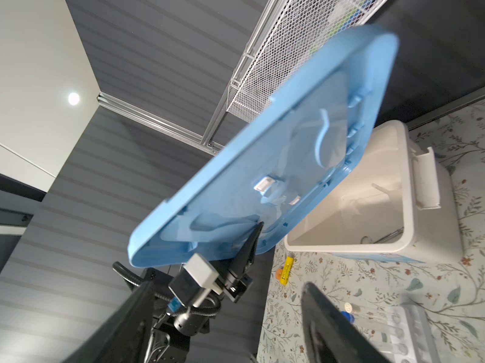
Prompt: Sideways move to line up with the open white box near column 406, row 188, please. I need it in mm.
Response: right: 288mm

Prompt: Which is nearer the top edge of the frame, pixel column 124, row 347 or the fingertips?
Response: the fingertips

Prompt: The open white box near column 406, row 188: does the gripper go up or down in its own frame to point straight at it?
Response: down

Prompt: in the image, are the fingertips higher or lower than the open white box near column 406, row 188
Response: lower

